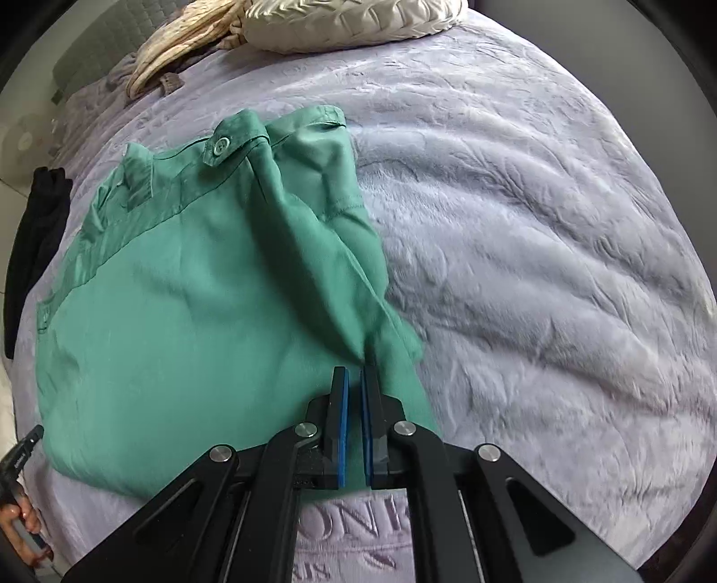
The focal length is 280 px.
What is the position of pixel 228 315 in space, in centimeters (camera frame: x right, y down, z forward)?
(-7.8, 0.6, 16.0)

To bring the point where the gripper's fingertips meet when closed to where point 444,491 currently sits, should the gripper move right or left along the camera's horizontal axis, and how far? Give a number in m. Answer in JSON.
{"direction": "right", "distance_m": 0.020}

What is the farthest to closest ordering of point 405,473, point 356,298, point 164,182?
point 164,182, point 356,298, point 405,473

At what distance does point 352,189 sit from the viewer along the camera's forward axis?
16.4 cm

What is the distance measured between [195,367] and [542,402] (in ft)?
0.714

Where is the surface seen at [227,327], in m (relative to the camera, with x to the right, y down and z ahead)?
(-0.078, 0.014, 0.159)

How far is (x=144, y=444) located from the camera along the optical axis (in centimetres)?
14.1

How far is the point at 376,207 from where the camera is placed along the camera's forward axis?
0.177m

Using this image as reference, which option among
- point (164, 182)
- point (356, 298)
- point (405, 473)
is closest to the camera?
point (405, 473)

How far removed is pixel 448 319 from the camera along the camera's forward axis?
151mm

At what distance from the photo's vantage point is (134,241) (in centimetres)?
18.0

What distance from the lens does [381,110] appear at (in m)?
0.196

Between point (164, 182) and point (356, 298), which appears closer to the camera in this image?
point (356, 298)

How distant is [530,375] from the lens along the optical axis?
0.442 feet

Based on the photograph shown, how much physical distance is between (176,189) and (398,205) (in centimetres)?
18.8

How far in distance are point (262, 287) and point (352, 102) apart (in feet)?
0.617

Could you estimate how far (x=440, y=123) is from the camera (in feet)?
0.601

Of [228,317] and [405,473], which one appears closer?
[405,473]

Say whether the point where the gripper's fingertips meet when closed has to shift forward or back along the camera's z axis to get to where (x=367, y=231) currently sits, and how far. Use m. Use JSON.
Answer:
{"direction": "forward", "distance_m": 0.031}

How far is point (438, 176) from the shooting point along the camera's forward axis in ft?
0.572

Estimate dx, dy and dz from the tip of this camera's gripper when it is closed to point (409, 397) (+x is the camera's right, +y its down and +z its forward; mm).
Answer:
(28, 12, 8)

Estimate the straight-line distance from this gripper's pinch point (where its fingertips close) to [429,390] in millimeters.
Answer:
45

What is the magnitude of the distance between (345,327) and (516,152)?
189 millimetres

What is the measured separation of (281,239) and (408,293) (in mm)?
80

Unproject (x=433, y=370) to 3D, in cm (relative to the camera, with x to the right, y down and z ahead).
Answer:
(4.4, 3.6, 14.8)

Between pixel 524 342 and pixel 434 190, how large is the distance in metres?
0.115
